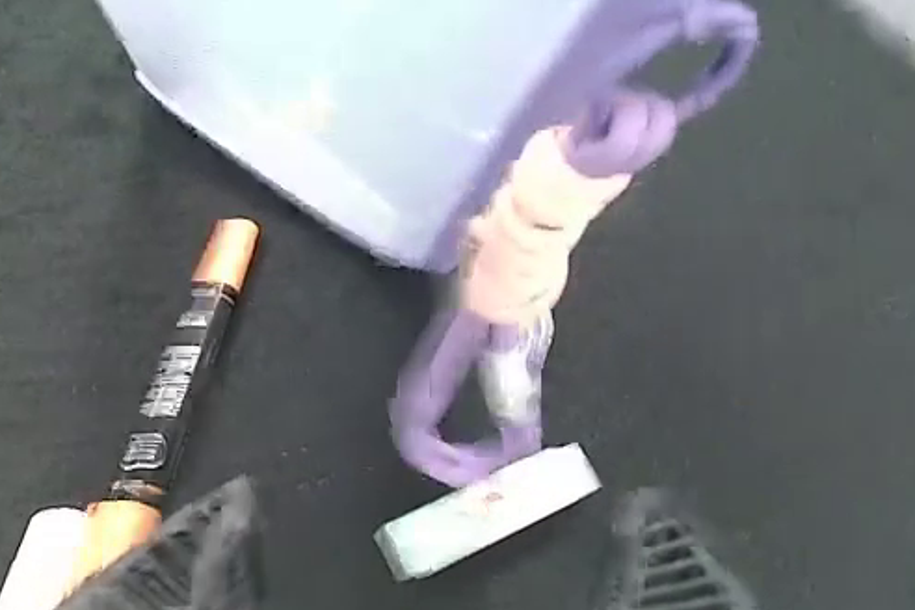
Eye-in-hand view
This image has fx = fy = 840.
### Estimate the small white block's real width, not how big it looks in the image.
1.7 cm

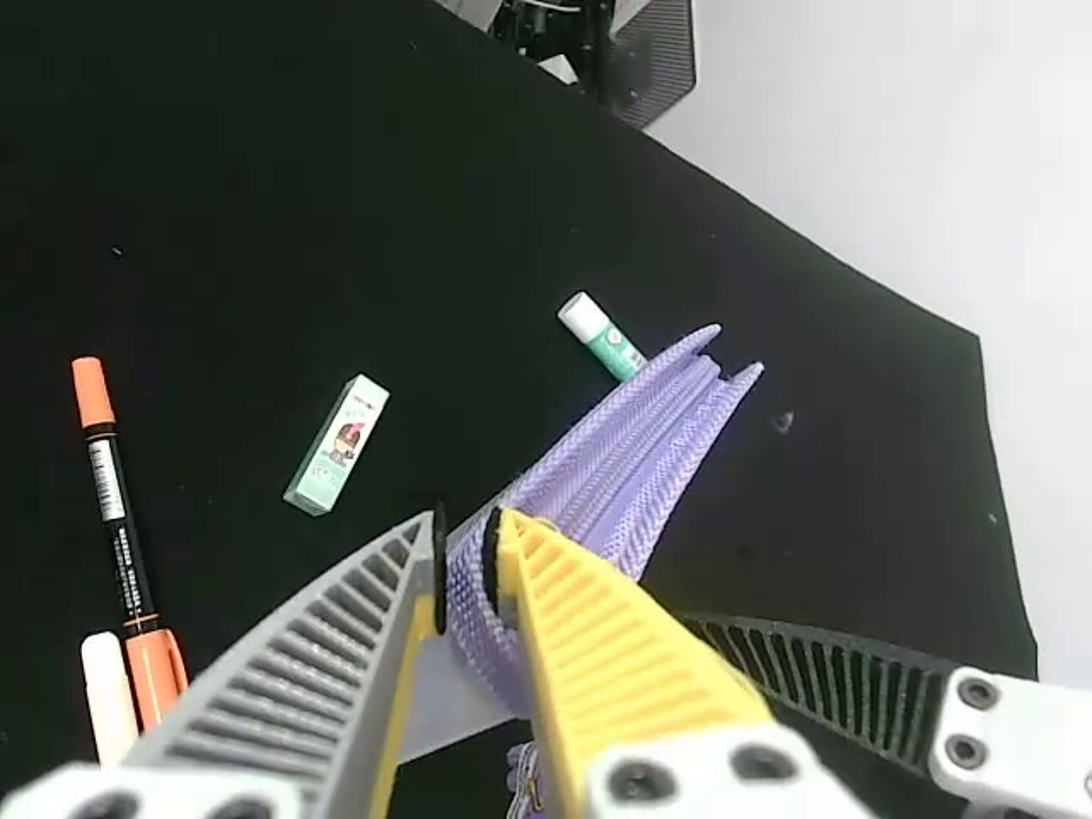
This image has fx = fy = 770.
### Estimate the small green box's real width, not how big it looks in the image.
2.0 cm

